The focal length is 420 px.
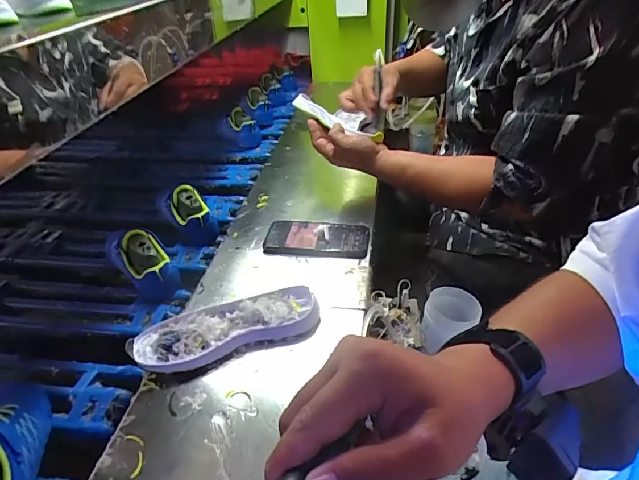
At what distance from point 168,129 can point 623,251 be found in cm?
104.8

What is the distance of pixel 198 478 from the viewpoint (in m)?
0.385

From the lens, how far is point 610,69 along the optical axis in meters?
0.472

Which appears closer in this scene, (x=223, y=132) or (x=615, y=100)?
(x=615, y=100)

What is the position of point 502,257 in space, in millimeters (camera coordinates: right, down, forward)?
(321, 30, 736)

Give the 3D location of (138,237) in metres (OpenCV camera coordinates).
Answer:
(-0.269, -0.004, 0.623)

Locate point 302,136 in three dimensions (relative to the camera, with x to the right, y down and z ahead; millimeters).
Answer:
(-42, -248, 1002)

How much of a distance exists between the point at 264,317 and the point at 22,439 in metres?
0.263

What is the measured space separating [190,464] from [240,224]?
1.307 ft

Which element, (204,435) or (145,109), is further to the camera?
(145,109)

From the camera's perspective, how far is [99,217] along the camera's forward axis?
81.1 centimetres

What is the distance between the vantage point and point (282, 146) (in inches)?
37.28

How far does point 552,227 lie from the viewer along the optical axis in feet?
2.337

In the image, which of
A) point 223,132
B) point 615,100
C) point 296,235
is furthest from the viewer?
point 223,132

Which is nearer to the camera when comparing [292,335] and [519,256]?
[292,335]

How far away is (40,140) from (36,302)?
38.5 centimetres

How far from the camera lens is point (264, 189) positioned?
80.7 centimetres

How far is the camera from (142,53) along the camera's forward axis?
43.27 inches

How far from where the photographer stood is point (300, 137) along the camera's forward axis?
99.2cm

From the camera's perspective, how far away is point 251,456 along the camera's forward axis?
0.394m

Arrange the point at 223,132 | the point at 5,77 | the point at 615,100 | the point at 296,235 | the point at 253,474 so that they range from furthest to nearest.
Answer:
the point at 223,132, the point at 5,77, the point at 296,235, the point at 615,100, the point at 253,474

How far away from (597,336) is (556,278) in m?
0.060

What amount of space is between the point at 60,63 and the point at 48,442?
749mm
